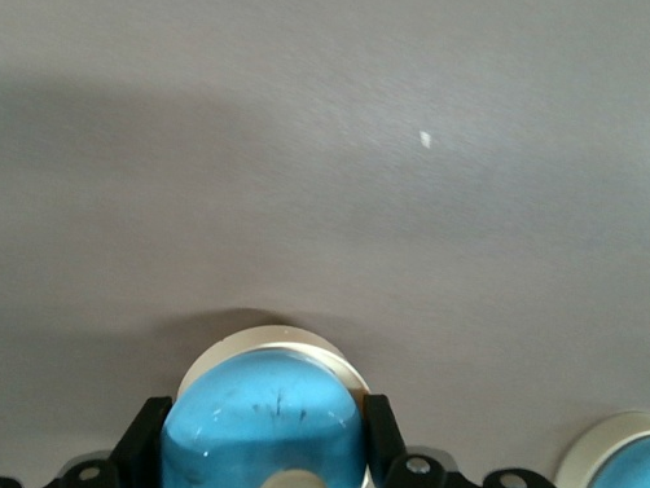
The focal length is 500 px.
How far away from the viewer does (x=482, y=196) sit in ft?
0.599

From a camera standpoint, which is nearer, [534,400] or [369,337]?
[369,337]

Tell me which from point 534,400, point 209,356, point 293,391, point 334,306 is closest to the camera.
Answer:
point 293,391

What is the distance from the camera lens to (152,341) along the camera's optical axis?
166 millimetres

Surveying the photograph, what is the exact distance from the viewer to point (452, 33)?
167 millimetres

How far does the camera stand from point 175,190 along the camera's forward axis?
0.515 ft

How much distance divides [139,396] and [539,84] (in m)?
0.177

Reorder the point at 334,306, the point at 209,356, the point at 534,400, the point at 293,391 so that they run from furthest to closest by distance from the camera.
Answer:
the point at 534,400 → the point at 334,306 → the point at 209,356 → the point at 293,391

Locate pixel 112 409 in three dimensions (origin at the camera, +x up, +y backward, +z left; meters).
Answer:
(-0.057, -0.168, 0.073)

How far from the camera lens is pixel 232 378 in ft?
0.426

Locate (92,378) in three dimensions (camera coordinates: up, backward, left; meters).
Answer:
(-0.045, -0.164, 0.078)

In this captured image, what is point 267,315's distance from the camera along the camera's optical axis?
0.569 feet

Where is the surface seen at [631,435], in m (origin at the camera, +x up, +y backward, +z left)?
(-0.079, -0.213, -0.126)

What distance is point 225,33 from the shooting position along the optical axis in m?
0.150

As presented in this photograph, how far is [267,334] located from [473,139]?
9.8 cm

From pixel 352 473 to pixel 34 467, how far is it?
0.113m

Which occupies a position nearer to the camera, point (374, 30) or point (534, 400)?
point (374, 30)

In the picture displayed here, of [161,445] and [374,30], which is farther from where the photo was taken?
[374,30]

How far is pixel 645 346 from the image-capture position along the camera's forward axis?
0.216 metres

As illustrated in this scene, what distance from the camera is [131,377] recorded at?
0.167 meters

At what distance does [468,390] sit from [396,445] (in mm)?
83

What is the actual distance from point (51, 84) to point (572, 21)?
6.81 inches

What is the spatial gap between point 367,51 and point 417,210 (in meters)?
0.056
